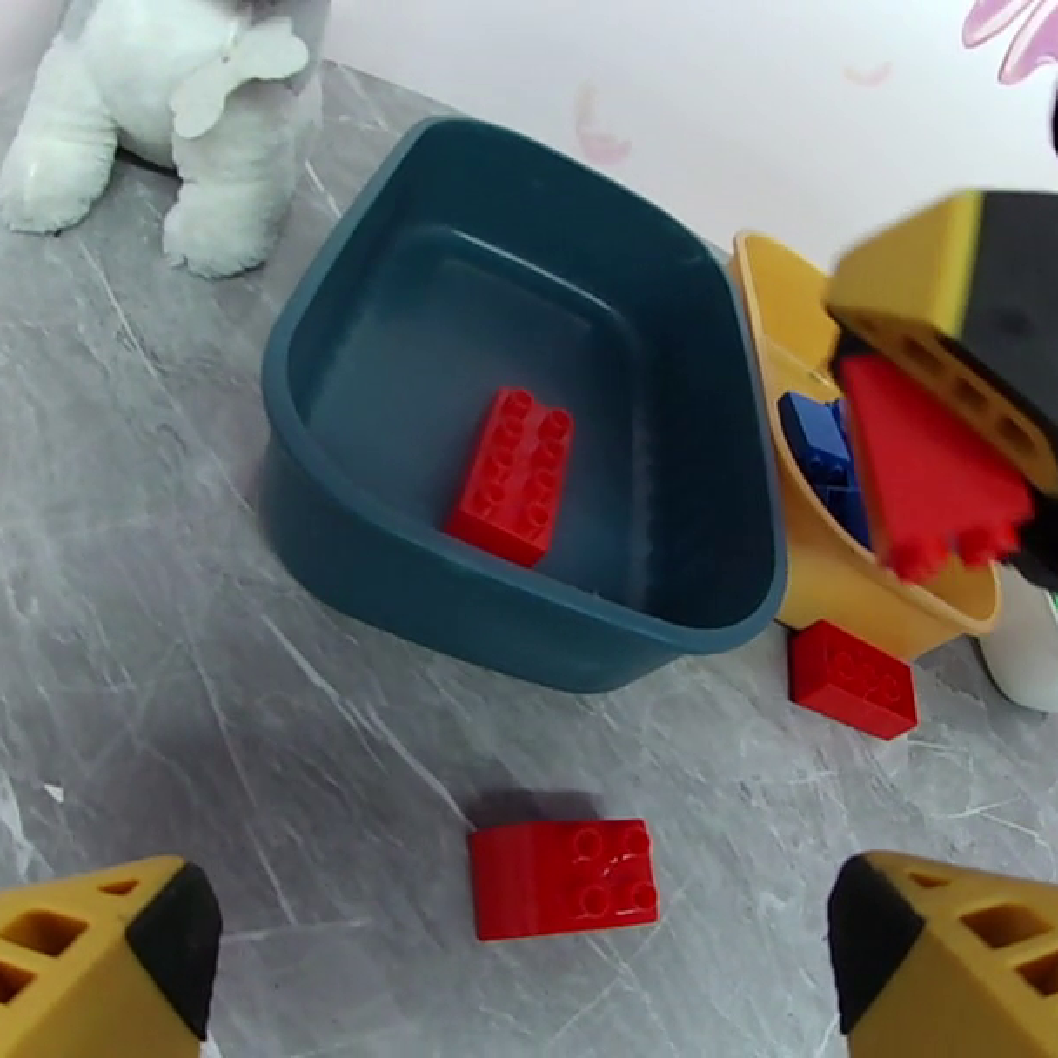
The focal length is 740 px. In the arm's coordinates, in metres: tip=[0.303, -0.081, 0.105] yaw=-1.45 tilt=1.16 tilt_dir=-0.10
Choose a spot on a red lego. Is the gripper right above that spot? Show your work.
Red lego: at (545, 879)
Going straight down, the gripper lands at: (354, 940)
Error right in the image ≈ 0.046 m
Error up in the image ≈ 0.019 m
Image right, in the arm's axes = (cos(yaw), sin(yaw)) = (cos(-1.45), sin(-1.45)) = (0.121, -0.993)
Image up, in the arm's axes = (-sin(yaw), cos(yaw)) = (0.993, 0.121)
Move = error right × image right + error up × image up = 0.046 × (0.121, -0.993) + 0.019 × (0.993, 0.121) = (0.024, -0.043) m
Goal = tip + move = (0.303, -0.081) + (0.024, -0.043) = (0.327, -0.124) m
Length of the move = √(0.024² + (-0.043)²) = 0.049 m
Lined up (within 0.02 m)? 0.049 ≥ 0.02, so no
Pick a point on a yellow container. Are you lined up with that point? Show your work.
Yellow container: at (841, 585)
Going straight down, the gripper lands at: (354, 940)
Error right in the image ≈ 0.162 m
Error up in the image ≈ 0.128 m
Image right, in the arm's axes = (cos(yaw), sin(yaw)) = (cos(-1.45), sin(-1.45)) = (0.121, -0.993)
Image up, in the arm's axes = (-sin(yaw), cos(yaw)) = (0.993, 0.121)
Move = error right × image right + error up × image up = 0.162 × (0.121, -0.993) + 0.128 × (0.993, 0.121) = (0.147, -0.145) m
Goal = tip + move = (0.303, -0.081) + (0.147, -0.145) = (0.450, -0.226) m
Length of the move = √(0.147² + (-0.145)²) = 0.206 m
Lined up (within 0.02 m)? 0.206 ≥ 0.02, so no
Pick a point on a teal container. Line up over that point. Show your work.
Teal container: at (488, 267)
Going straight down, the gripper lands at: (354, 940)
Error right in the image ≈ 0.023 m
Error up in the image ≈ 0.292 m
Image right, in the arm's axes = (cos(yaw), sin(yaw)) = (cos(-1.45), sin(-1.45)) = (0.121, -0.993)
Image up, in the arm's axes = (-sin(yaw), cos(yaw)) = (0.993, 0.121)
Move = error right × image right + error up × image up = 0.023 × (0.121, -0.993) + 0.292 × (0.993, 0.121) = (0.293, 0.012) m
Goal = tip + move = (0.303, -0.081) + (0.293, 0.012) = (0.596, -0.069) m
Length of the move = √(0.293² + 0.012²) = 0.293 m
Lined up already (within 0.02 m)? 0.293 ≥ 0.02, so no
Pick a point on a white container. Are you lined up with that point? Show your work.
White container: at (1053, 658)
Going straight down, the gripper lands at: (354, 940)
Error right in the image ≈ 0.370 m
Error up in the image ≈ 0.130 m
Image right, in the arm's axes = (cos(yaw), sin(yaw)) = (cos(-1.45), sin(-1.45)) = (0.121, -0.993)
Image up, in the arm's axes = (-sin(yaw), cos(yaw)) = (0.993, 0.121)
Move = error right × image right + error up × image up = 0.370 × (0.121, -0.993) + 0.130 × (0.993, 0.121) = (0.174, -0.352) m
Goal = tip + move = (0.303, -0.081) + (0.174, -0.352) = (0.477, -0.433) m
Length of the move = √(0.174² + (-0.352)²) = 0.393 m
Lined up (within 0.02 m)? 0.393 ≥ 0.02, so no
